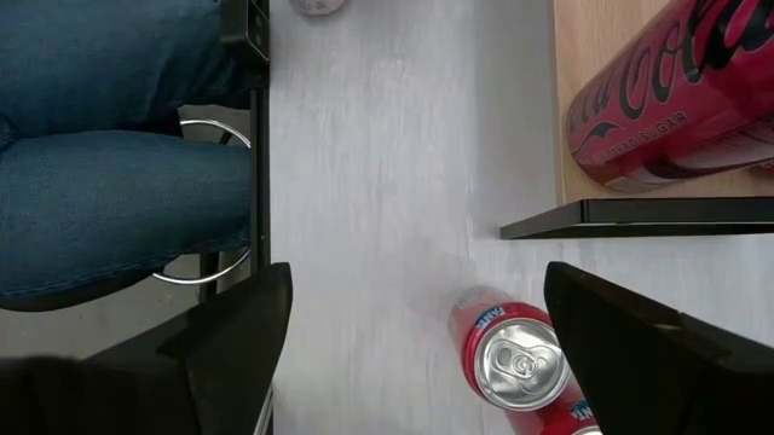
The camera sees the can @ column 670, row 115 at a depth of 12.9 centimeters.
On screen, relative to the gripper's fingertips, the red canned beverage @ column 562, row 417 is lower.
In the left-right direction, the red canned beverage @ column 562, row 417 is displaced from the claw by 9.2 centimeters to the right.
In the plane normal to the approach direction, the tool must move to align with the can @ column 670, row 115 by 8.5 centimeters to the right and 4.2 centimeters up.
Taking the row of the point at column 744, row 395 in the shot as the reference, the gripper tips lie above it.
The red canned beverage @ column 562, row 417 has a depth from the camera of 22.5 centimeters.
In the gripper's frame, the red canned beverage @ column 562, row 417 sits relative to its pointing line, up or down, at 13.2 centimeters down.
